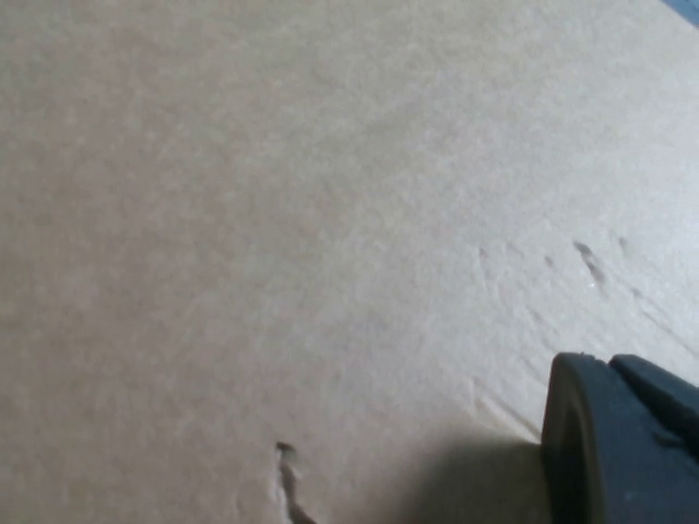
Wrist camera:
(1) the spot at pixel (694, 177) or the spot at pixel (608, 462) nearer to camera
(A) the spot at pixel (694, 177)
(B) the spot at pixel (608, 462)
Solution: B
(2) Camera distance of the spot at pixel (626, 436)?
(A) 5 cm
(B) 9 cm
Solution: B
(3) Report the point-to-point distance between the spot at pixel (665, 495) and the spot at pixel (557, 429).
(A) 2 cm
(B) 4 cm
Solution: B
